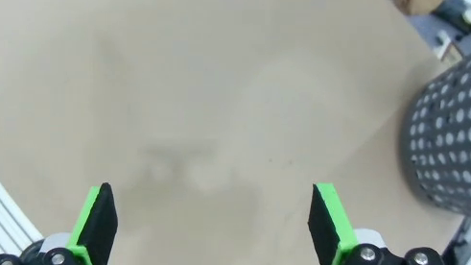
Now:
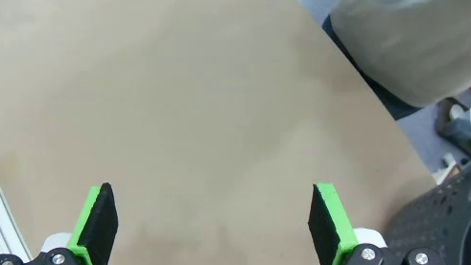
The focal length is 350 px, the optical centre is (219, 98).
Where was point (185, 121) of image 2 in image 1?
[161, 35]
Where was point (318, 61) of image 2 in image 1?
out of view
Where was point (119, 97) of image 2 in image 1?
[84, 25]
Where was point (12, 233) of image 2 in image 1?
[12, 199]
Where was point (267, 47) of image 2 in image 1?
out of view
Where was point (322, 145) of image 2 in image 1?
[317, 35]
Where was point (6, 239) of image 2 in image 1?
[7, 207]
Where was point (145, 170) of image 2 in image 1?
[128, 98]
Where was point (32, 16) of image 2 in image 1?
out of view
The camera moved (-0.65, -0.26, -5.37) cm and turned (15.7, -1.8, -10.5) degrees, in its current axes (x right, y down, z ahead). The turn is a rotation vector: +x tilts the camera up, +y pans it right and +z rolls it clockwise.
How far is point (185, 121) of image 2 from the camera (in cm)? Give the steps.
Match in image 1: (161, 35)
Lens distortion: small
Corrected for the turn = (161, 35) rotated by (-15.7, 1.8, 10.5) degrees = (177, 123)
Shift in x = 177 − 185 = -8 px, too small to triangulate
Estimated depth ≈ 49.5 cm
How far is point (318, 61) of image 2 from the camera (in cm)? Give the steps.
Match in image 1: out of view, so can't triangulate
Estimated depth ≈ 57.6 cm
